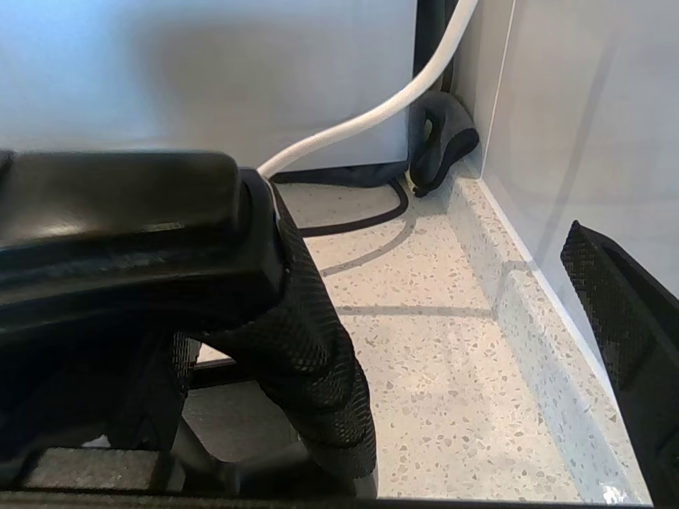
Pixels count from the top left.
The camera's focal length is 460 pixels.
Check which of point x=477, y=239 and the marble wall at x=650, y=141 is farther from the camera.
Answer: The more distant is point x=477, y=239.
Range to point x=297, y=49?
Answer: 317 mm or so.
Give me the direct distance from point x=297, y=49 to the marble wall at x=650, y=141.
Answer: I'd say 234 mm.
Point x=567, y=430 from point x=477, y=239, distance?
Answer: About 137 mm.
Can you tell how far point x=666, y=111 is from the camera?
Answer: Maybe 153 mm.
Taking point x=567, y=430 as the closer one, how much farther is point x=458, y=160?
Answer: That's about 127 mm.
Say the depth of point x=480, y=295.
Answer: Approximately 307 mm.
